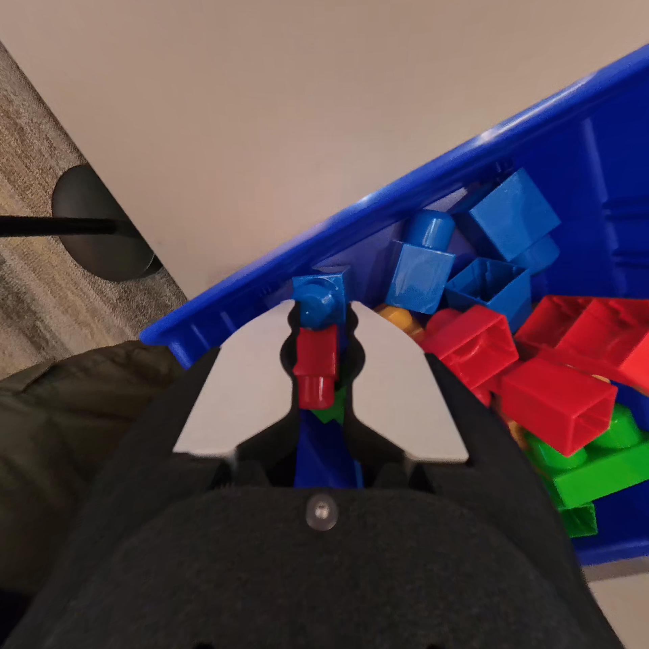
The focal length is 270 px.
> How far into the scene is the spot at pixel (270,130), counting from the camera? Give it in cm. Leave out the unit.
17.5
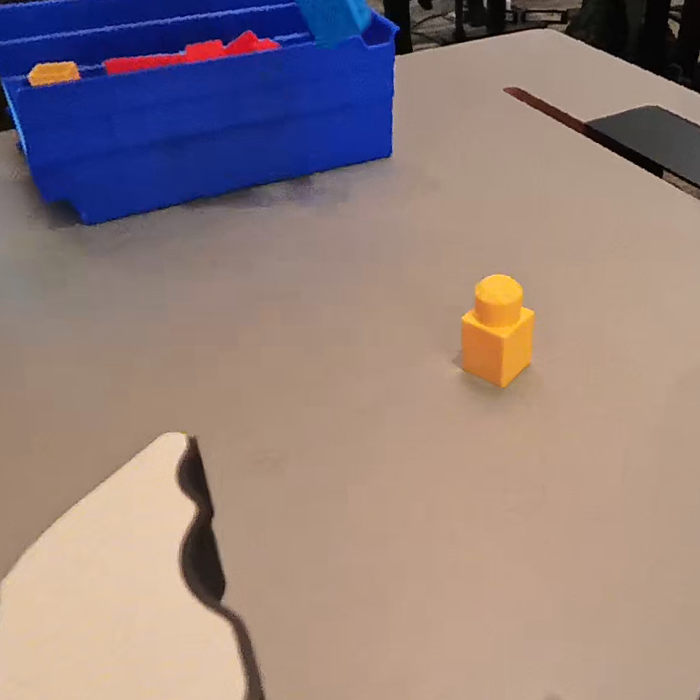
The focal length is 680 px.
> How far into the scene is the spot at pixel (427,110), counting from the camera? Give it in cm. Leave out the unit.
75.1
